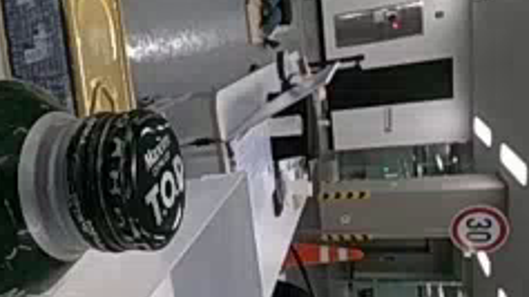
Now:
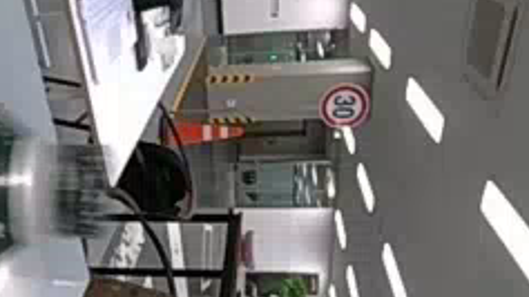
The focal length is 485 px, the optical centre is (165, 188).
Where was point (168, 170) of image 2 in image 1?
out of view
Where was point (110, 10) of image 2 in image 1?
[255, 166]
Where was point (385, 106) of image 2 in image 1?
[525, 226]
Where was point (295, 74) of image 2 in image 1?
[415, 191]
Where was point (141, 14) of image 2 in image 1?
[278, 163]
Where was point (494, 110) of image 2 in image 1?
out of view
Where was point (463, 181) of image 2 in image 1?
out of view
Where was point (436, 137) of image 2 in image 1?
out of view
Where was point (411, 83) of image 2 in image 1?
out of view
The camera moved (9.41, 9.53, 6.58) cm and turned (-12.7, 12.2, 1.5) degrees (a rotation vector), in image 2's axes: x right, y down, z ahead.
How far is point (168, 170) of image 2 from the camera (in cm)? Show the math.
Match in image 1: out of view, so can't triangulate
Depth ≈ 176.1 cm
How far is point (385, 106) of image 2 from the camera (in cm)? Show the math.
Match in image 1: (525, 226)
Lens distortion: small
Without the rotation = (525, 226) rotated by (12.7, -12.2, -1.5) degrees = (386, 112)
Shift in y = 112 - 106 = 6 px, too small to triangulate
Depth ≈ 686.7 cm
